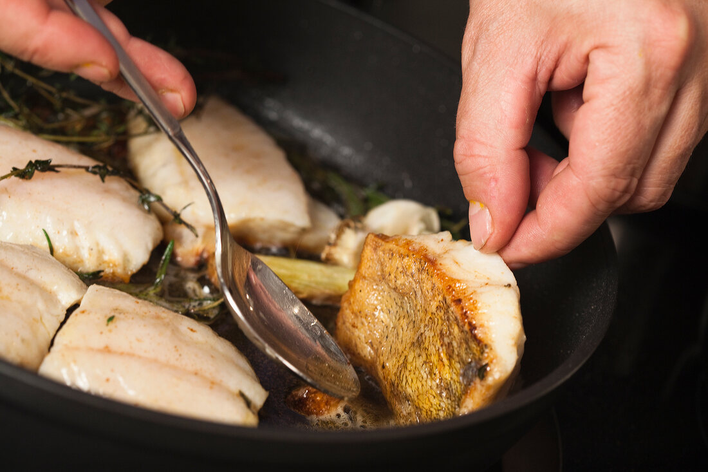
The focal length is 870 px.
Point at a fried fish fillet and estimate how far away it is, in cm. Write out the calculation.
Pixel: (154, 359)
Edges: (60, 330), (266, 395)
Size in the image = √((266 − 60)² + (395 − 330)²) = 216 px
Real size ≈ 7.2 cm
Depth = focal length × real size / size in the image = 870 × 7.2 / 216 = 29.0 cm
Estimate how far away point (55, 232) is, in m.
0.345
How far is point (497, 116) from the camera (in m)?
0.298
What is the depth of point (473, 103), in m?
0.303
